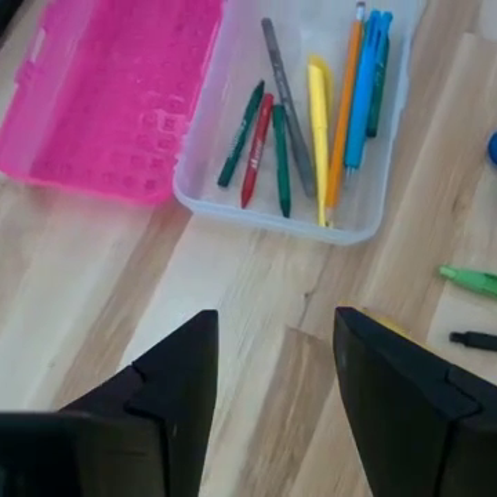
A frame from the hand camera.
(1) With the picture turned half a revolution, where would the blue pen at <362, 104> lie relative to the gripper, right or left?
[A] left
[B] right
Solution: [A] left
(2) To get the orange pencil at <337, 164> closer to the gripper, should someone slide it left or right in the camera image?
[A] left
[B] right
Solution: [A] left
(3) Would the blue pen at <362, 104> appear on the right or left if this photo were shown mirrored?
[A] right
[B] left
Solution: [B] left
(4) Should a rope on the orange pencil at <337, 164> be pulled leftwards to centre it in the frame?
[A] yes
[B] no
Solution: [A] yes
